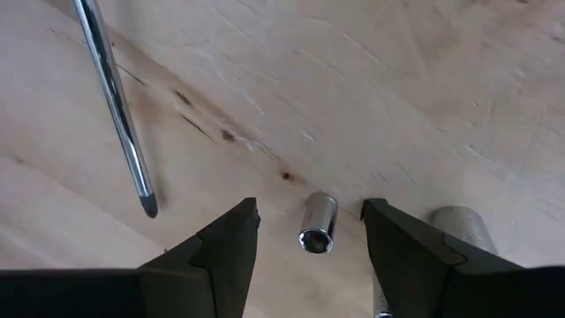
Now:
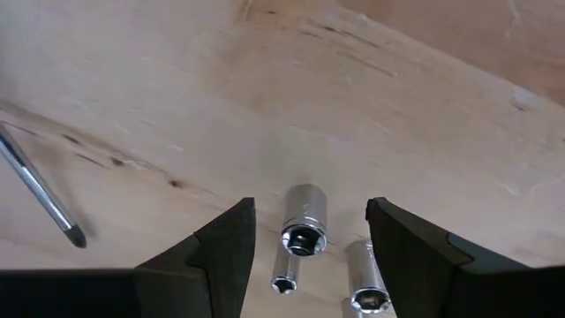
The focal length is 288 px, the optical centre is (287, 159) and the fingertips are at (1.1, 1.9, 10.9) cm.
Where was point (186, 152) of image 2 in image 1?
[318, 144]
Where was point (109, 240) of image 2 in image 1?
[179, 214]
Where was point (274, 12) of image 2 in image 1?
[527, 2]
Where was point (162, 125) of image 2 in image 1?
[302, 107]
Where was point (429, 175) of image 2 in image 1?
out of view
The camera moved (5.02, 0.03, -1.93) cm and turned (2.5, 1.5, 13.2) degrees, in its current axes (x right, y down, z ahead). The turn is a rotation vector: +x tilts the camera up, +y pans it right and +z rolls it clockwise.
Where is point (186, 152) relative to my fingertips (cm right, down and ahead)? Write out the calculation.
Match in image 1: (318, 144)
Lens distortion: small
Without the rotation = (318, 144) rotated by (-2.5, -1.5, -13.2) degrees = (308, 151)
Disparity in x = 308 − 186 = 122 px
Pixels from centre = 308 − 287 = 21 px
Depth = (focal length × move right − pixels from centre × move ahead) ÷ disparity = (288 × 5.02 − 21 × (-1.93)) ÷ 122 = (1445.76 − (-40.53)) ÷ 122 = 1486.29 ÷ 122 = 12.2 cm
Right of the camera = (x − centre x) × depth ÷ focal length = (186 − 287) × 12.2 ÷ 288 = -4.3 cm
Down from the camera = (y − centre y) × depth ÷ focal length = (152 − 159) × 12.2 ÷ 288 = -0.3 cm
Offset = (right, down, depth) − fingertips = (-4.3, -0.3, 12.2) − (1.1, 1.9, 10.9) = (-5.4, -2.2, 1.3) cm
Between the fingers? no
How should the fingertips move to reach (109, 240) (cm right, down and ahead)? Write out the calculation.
Match in image 1: (179, 214)
Lens distortion: small
Without the rotation = (179, 214) rotated by (-2.5, -1.5, -13.2) degrees = (186, 252)
Disparity in x = 186 − 109 = 77 px
Pixels from centre = 186 − 287 = -101 px
Depth = (focal length × move right − pixels from centre × move ahead) ÷ disparity = (288 × 5.02 − (-101) × (-1.93)) ÷ 77 = (1445.76 − 194.93) ÷ 77 = 1250.83 ÷ 77 = 16.2 cm
Right of the camera ≈ -10.2 cm
Down from the camera ≈ 4.6 cm
Offset = (right, down, depth) − fingertips = (-10.2, 4.6, 16.2) − (1.1, 1.9, 10.9) = (-11.3, 2.7, 5.3) cm
Between the fingers? no
